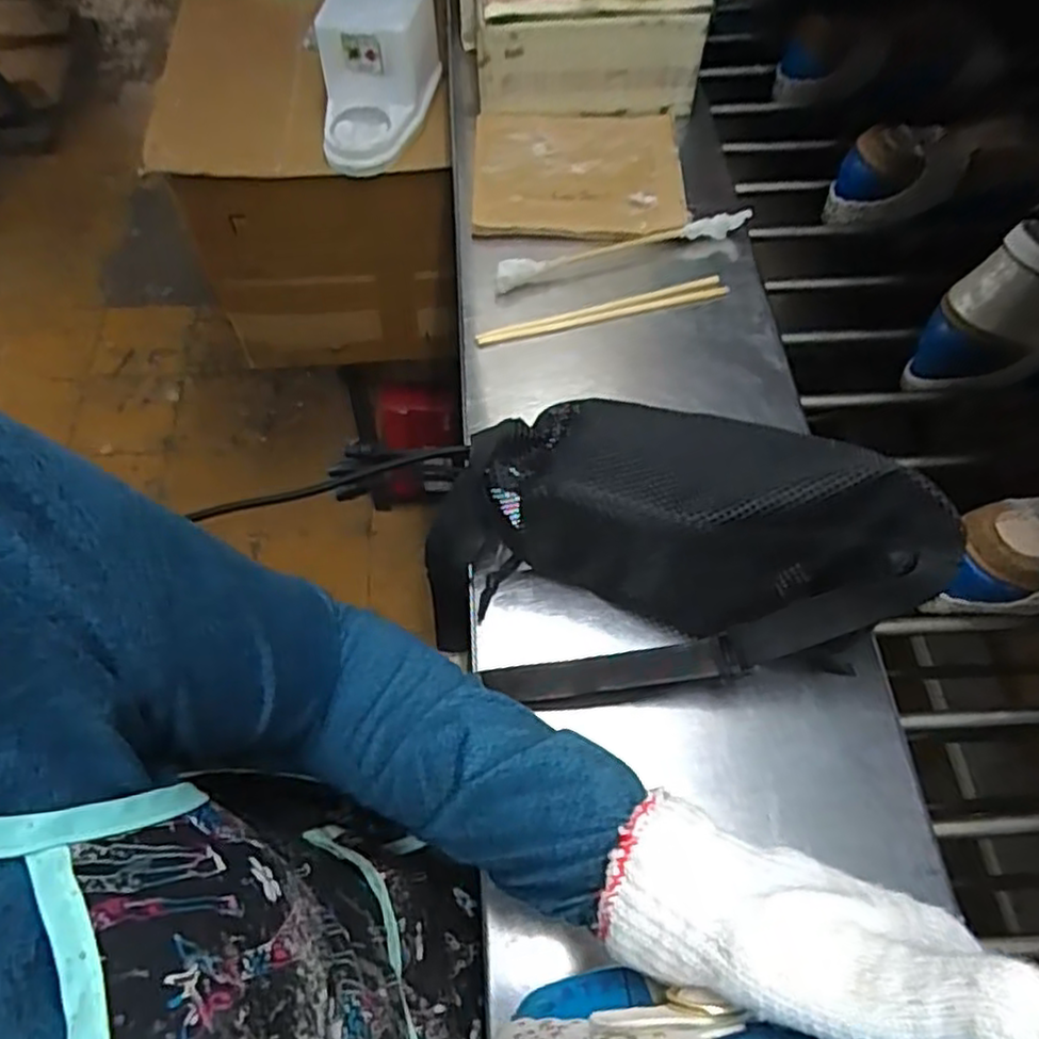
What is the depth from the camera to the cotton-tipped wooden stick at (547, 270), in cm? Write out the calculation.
Edge pixels: (494, 281), (752, 215)
Physical size across the view ~ 20.9 cm
Apparent size = sqrt((752 - 494)**2 + (281 - 215)**2) = 266 px
Focal length ~ 760 px
Depth = focal length * physical size / apparent size = 760 * 20.9 / 266 = 59.7 cm
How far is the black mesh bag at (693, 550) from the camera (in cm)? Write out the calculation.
Edge pixels: (430, 590), (956, 509)
Physical size across the view ~ 30.1 cm
Apparent size = sqrt((956 - 430)**2 + (590 - 509)**2) = 532 px
Depth = focal length * physical size / apparent size = 760 * 30.1 / 532 = 43.0 cm
